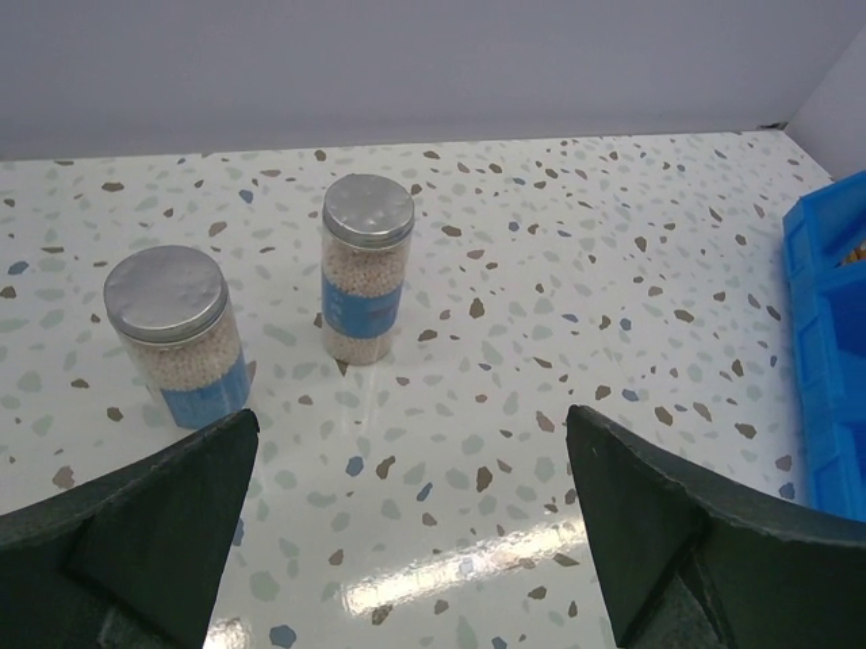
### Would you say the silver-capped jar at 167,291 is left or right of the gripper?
left

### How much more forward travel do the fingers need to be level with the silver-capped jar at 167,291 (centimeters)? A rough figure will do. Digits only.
11

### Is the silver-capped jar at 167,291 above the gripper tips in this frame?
yes

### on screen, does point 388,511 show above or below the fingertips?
below

